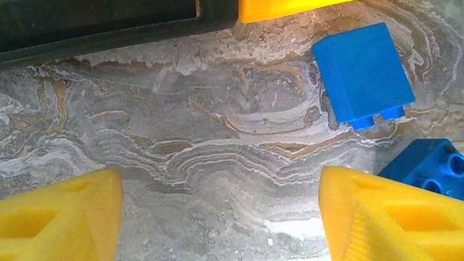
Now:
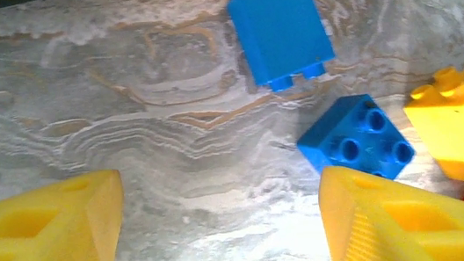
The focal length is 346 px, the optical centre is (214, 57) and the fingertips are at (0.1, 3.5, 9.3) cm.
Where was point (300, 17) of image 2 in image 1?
[384, 61]
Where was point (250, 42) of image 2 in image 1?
[336, 82]
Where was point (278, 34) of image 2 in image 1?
[362, 77]
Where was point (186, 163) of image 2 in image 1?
[272, 189]
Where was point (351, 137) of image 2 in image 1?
[434, 179]
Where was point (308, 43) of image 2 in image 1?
[390, 87]
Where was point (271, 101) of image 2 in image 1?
[350, 138]
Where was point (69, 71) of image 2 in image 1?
[176, 97]
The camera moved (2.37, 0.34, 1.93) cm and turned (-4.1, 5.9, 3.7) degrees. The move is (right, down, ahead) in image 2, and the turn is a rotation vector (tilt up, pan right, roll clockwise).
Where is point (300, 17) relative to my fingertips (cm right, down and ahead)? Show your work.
Same point in image 1: (384, 61)
Lens distortion: small
Corrected for the turn = (384, 61) rotated by (4.1, -5.9, -3.7) degrees = (341, 27)
Shift in x = 341 - 300 = 41 px
Pixels from centre = 341 - 214 = 127 px
Depth = (focal length * move right - pixels from centre * move ahead) / shift = (346 * 2.37 - 127 * 1.93) / 41 = (820.02 - 245.11) / 41 = 574.91 / 41 = 14.0 cm
Right of the camera = (x - centre x) * depth / focal length = (300 - 214) * 14.0 / 346 = 3.5 cm
Down from the camera = (y - centre y) * depth / focal length = (17 - 57) * 14.0 / 346 = -1.6 cm
From the fingertips = (right, down, depth) - fingertips = (3.5, -1.6, 14.0) - (0.1, 3.5, 9.3) = (3.4, -5.1, 4.7) cm
Between the fingers? no
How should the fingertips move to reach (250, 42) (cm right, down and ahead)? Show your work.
Same point in image 1: (336, 82)
Lens distortion: small
Corrected for the turn = (336, 82) rotated by (4.1, -5.9, -3.7) degrees = (298, 50)
Shift in x = 298 - 250 = 48 px
Pixels from centre = 298 - 214 = 84 px
Depth = (focal length * move right - pixels from centre * move ahead) / shift = (346 * 2.37 - 84 * 1.93) / 48 = (820.02 - 162.12) / 48 = 657.9 / 48 = 13.7 cm
Right of the camera = (x - centre x) * depth / focal length = (250 - 214) * 13.7 / 346 = 1.4 cm
Down from the camera = (y - centre y) * depth / focal length = (42 - 57) * 13.7 / 346 = -0.6 cm
From the fingertips = (right, down, depth) - fingertips = (1.4, -0.6, 13.7) - (0.1, 3.5, 9.3) = (1.3, -4.1, 4.4) cm
Between the fingers? no
